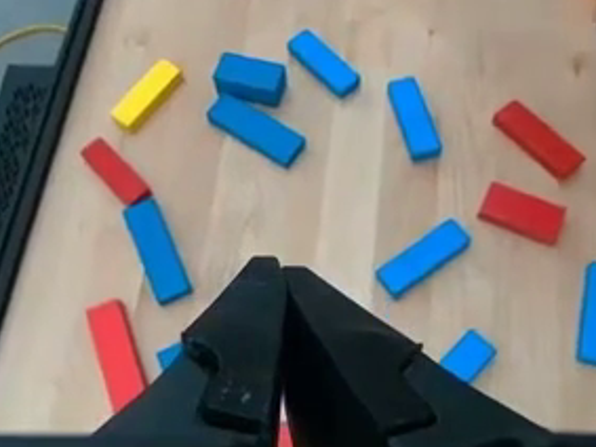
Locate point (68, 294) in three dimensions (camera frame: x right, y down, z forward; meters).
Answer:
(-0.197, 0.060, 0.572)

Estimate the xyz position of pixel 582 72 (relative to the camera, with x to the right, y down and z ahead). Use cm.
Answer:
(25.0, -13.5, 62.4)

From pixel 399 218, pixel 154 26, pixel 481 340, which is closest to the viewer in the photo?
pixel 481 340

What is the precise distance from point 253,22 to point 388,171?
0.210m

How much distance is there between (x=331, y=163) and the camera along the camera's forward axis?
605 mm

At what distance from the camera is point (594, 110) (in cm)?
60.9

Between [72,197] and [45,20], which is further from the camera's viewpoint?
[45,20]

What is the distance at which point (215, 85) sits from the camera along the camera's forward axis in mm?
625

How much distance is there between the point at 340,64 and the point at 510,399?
1.031ft

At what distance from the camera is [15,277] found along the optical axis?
0.579 m

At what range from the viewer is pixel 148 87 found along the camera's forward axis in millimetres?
630

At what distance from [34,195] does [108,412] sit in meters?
0.207

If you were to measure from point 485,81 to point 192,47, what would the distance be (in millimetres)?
279

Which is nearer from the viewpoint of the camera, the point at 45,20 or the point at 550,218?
the point at 550,218

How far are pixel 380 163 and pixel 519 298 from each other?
0.512ft

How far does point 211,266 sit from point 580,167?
1.041 feet

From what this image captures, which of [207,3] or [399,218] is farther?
[207,3]

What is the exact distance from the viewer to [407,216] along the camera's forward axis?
1.913 feet

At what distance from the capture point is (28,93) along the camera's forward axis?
981mm

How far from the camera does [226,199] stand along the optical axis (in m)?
0.599

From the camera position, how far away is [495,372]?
1.746 ft

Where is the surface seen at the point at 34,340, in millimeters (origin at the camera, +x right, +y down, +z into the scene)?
(-221, 98, 559)

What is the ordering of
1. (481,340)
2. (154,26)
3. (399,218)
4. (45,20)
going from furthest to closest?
(45,20), (154,26), (399,218), (481,340)
